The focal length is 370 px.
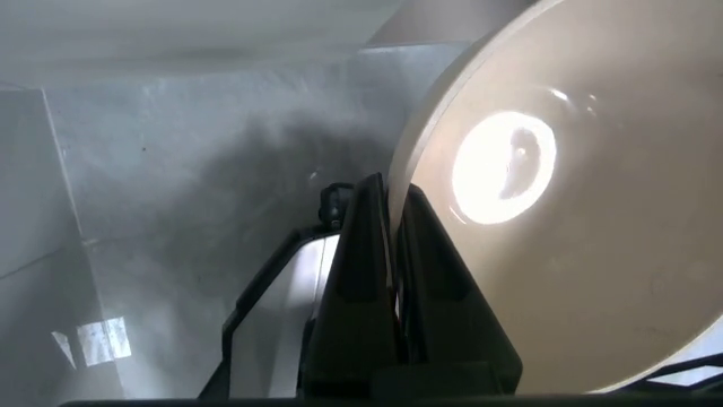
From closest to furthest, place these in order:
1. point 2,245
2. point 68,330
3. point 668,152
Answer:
1. point 668,152
2. point 2,245
3. point 68,330

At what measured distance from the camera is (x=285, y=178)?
63.9 centimetres

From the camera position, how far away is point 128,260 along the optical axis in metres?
0.600

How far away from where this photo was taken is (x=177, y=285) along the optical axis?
62.9 cm

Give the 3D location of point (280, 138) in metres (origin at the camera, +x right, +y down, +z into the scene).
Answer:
(-0.134, -0.120, 0.620)

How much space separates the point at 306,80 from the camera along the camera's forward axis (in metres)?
0.605

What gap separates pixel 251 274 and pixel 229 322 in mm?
205

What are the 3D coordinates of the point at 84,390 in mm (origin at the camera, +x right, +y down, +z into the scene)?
(-422, 277, 554)

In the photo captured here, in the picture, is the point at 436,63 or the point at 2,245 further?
the point at 436,63

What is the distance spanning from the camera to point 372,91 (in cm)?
63.9

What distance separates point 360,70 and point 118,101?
38.1cm

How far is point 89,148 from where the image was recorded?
55.2 cm

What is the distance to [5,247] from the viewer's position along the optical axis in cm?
43.8

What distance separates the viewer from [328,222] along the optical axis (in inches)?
18.38

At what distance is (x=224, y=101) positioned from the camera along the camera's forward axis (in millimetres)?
583

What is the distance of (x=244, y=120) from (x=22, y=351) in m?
0.421

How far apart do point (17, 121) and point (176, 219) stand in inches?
9.33

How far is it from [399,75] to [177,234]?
467 millimetres

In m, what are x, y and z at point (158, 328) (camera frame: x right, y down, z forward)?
(-0.352, 0.208, 0.637)

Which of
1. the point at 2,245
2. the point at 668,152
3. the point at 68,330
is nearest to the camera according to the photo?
the point at 668,152

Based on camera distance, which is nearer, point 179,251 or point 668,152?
point 668,152

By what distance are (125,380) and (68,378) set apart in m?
0.136
